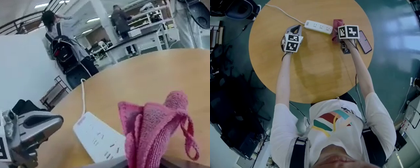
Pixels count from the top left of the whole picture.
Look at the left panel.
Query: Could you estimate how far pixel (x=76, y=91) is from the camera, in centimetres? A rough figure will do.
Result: 62 centimetres.
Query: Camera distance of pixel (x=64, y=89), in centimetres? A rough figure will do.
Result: 276 centimetres.
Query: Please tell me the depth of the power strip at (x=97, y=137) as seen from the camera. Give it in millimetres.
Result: 186 millimetres.
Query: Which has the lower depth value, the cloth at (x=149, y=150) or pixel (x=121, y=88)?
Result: The cloth at (x=149, y=150).
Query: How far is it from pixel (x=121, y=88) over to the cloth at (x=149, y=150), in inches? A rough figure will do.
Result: 11 inches.
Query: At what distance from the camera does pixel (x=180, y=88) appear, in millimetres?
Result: 181 millimetres.
